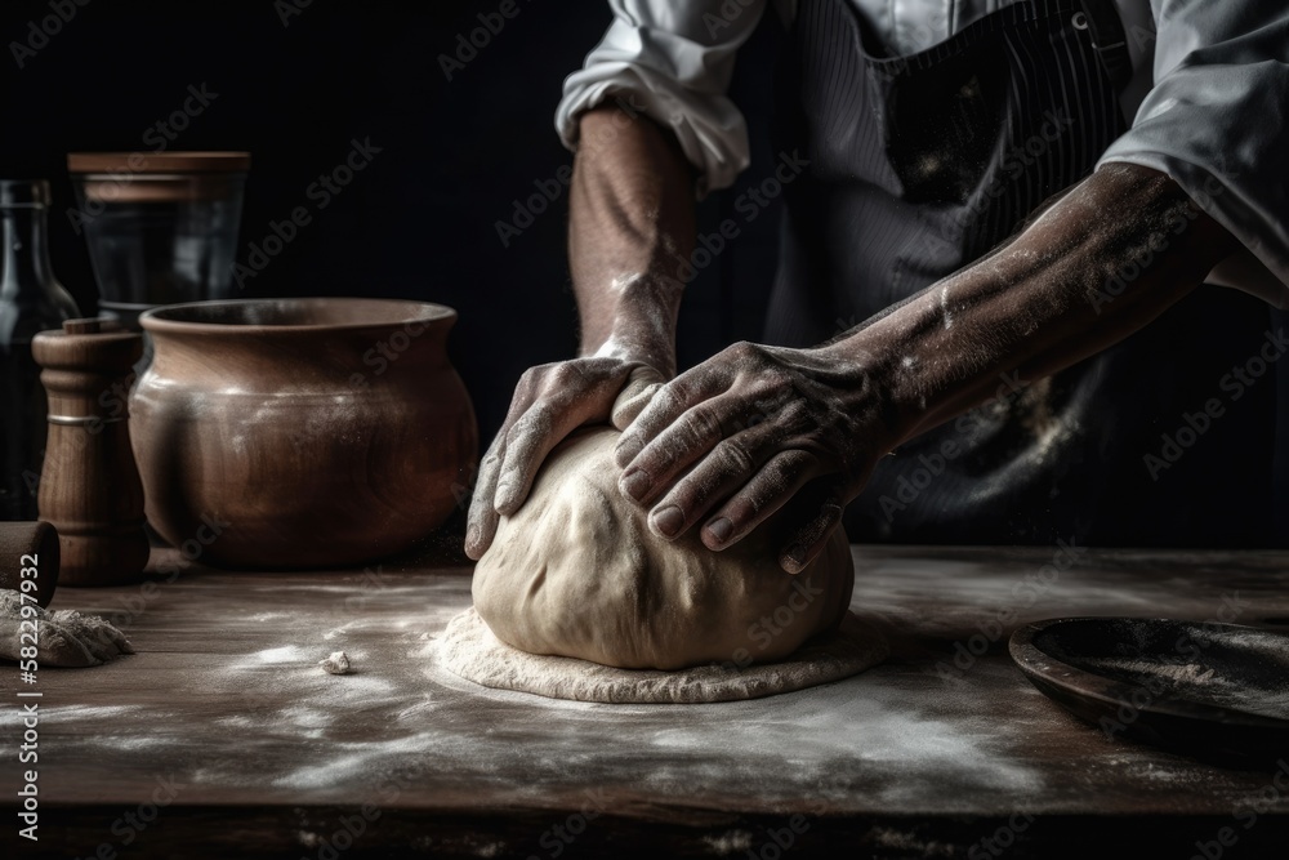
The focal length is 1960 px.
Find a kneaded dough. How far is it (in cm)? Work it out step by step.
Position in the image: (643, 578)
Edge pixels: (489, 549), (842, 616)
Size in pixels = √((842 − 489)² + (616 − 549)²) = 359 px
Real size ≈ 21.7 cm
Depth = focal length × real size ÷ size in pixels = 1960 × 21.7 ÷ 359 = 118.5 cm
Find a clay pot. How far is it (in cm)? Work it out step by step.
Position in the image: (300, 430)
Edge pixels: (130, 435), (473, 422)
Size in pixels = √((473 − 130)² + (435 − 422)²) = 343 px
Real size ≈ 24.0 cm
Depth = focal length × real size ÷ size in pixels = 1960 × 24.0 ÷ 343 = 137.1 cm
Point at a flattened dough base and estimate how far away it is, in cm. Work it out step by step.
Position in the image: (649, 685)
Edge pixels: (436, 658), (884, 658)
Size in pixels = 884 − 436 = 448 px
Real size ≈ 27.0 cm
Depth = focal length × real size ÷ size in pixels = 1960 × 27.0 ÷ 448 = 118.1 cm
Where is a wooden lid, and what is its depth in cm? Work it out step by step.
Position in the image: (159, 161)
Edge pixels: (67, 161), (249, 161)
Size in pixels = 249 − 67 = 182 px
Real size ≈ 15.8 cm
Depth = focal length × real size ÷ size in pixels = 1960 × 15.8 ÷ 182 = 170.2 cm
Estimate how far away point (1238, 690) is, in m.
1.145
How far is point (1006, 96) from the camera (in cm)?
144.2
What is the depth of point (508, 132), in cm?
201.2
